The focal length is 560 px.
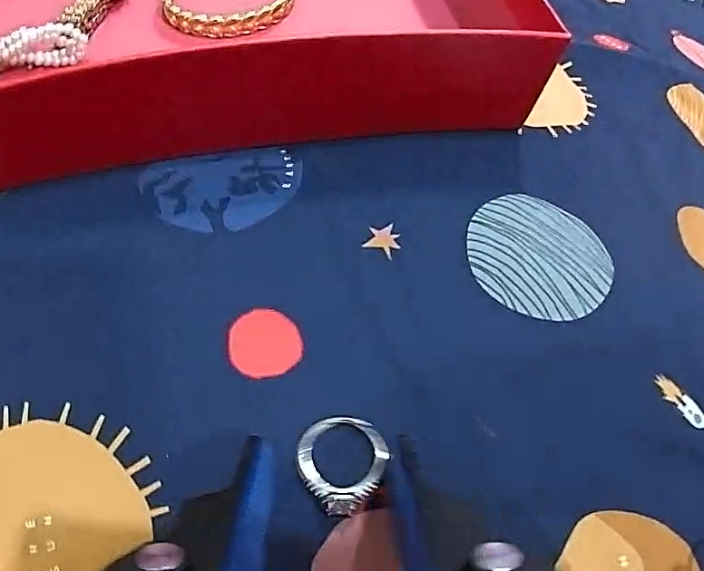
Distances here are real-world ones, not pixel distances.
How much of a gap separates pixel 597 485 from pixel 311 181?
4.74 inches

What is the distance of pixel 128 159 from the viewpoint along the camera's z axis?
0.166 meters

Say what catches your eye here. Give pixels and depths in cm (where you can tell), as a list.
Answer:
- red tray (236, 117): 16.3 cm
- pearl bracelet (14, 58)
- silver ring (343, 466)

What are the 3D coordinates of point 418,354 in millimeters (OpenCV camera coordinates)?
(17, 18, 144)

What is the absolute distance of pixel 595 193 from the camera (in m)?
0.185

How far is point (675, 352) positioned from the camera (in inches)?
5.96

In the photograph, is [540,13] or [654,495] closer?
[654,495]

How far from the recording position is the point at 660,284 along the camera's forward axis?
0.165 meters

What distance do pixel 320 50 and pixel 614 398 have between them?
127mm

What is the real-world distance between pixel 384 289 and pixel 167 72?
8.5 cm

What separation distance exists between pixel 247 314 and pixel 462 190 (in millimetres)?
80

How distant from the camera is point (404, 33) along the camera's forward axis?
148 millimetres

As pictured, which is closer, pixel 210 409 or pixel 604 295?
pixel 210 409

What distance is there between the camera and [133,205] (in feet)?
0.526

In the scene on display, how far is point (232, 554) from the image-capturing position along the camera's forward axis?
3.13 inches

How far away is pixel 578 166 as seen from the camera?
0.192 meters

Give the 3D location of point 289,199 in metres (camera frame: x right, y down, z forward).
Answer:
(-0.019, -0.026, 0.166)

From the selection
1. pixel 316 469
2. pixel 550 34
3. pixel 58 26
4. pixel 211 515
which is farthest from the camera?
pixel 58 26
